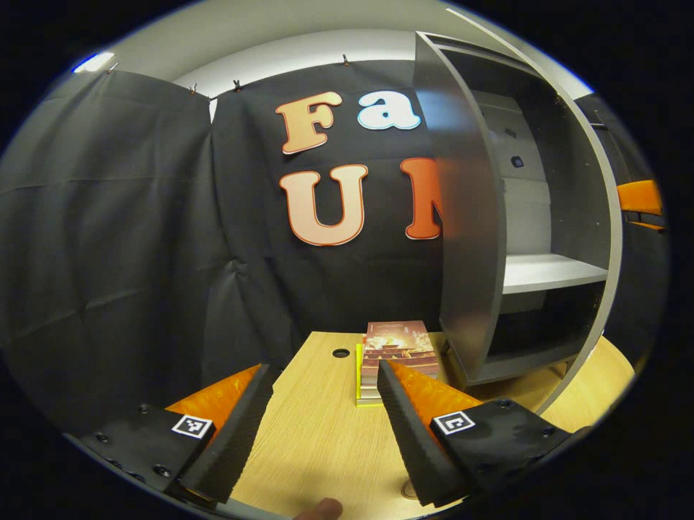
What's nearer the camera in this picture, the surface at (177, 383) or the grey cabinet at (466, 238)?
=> The grey cabinet at (466, 238).
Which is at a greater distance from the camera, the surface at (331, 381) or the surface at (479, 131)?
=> The surface at (331, 381).
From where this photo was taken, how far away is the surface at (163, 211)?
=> About 557 mm.
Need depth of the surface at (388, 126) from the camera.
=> About 720 mm.
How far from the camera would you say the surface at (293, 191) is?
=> About 815 mm.
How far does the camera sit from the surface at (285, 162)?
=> About 806 mm.
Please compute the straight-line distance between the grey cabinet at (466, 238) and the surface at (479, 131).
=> About 245 mm.
